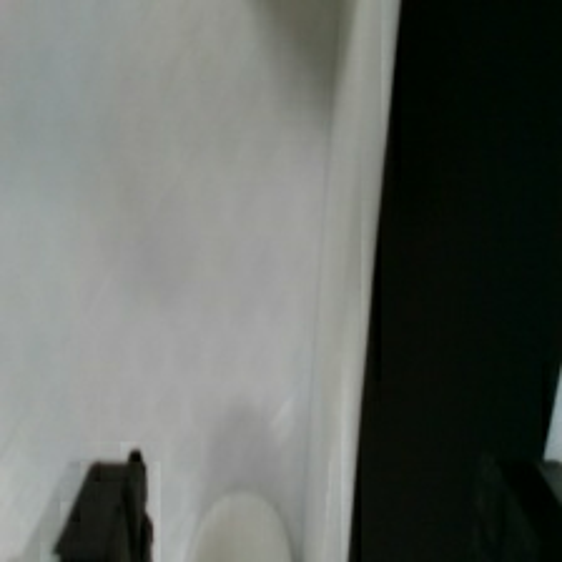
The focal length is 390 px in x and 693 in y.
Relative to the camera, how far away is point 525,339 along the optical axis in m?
0.127

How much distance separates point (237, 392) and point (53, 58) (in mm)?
68

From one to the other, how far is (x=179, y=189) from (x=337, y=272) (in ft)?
0.149

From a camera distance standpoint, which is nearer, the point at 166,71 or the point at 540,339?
the point at 166,71

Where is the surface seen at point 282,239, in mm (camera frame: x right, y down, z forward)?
(-1, -6, 111)

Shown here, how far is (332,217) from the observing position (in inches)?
4.41

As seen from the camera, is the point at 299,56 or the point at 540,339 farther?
the point at 540,339

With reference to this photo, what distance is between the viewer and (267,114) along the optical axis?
106 mm

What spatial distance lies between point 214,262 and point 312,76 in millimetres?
39

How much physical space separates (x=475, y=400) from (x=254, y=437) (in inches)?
2.82

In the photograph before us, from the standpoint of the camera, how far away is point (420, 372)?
0.411 feet

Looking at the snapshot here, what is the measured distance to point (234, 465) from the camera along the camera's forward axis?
120 mm

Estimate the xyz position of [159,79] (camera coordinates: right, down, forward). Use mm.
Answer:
(-32, -28, 102)

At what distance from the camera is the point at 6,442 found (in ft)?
0.368

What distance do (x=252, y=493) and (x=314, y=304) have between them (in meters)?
0.038

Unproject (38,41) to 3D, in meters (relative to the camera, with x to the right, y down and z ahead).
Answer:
(-0.060, -0.032, 0.097)

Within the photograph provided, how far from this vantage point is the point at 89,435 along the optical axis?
0.114m

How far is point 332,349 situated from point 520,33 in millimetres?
72

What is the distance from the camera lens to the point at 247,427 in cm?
11.9

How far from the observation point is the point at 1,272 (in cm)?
10.5
